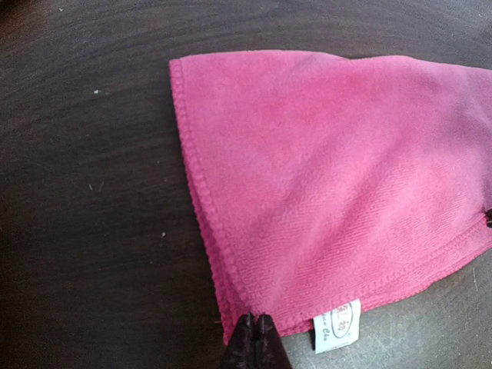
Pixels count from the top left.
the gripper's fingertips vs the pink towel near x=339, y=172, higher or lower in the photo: lower
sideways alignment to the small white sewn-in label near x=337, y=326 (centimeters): right 3.8
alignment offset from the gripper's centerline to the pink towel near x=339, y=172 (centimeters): right 4.0, then up 4.6
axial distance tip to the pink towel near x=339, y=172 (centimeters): 5.0
